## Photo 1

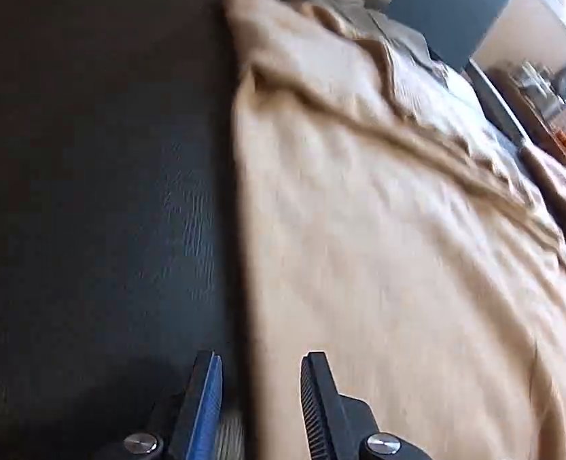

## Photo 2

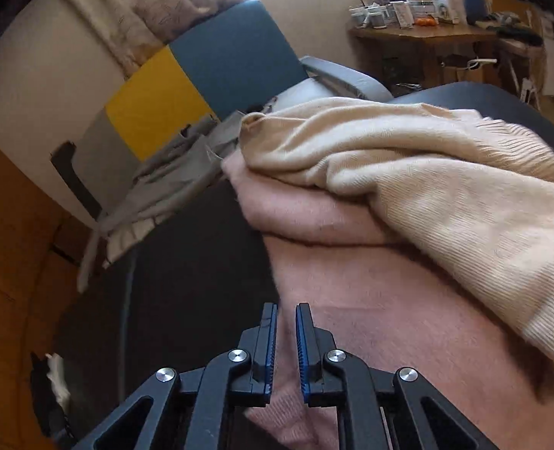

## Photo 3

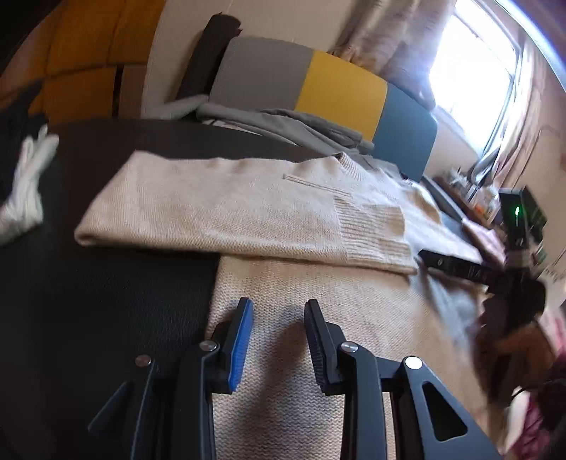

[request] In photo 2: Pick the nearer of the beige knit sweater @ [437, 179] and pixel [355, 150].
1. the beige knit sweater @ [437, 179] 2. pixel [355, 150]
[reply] 1. the beige knit sweater @ [437, 179]
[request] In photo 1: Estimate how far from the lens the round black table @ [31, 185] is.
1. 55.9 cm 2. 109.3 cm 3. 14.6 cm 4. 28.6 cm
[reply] 3. 14.6 cm
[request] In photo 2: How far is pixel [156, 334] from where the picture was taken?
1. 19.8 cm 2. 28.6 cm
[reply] 2. 28.6 cm
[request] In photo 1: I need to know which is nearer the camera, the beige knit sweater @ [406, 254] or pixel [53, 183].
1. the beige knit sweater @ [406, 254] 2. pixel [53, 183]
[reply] 2. pixel [53, 183]
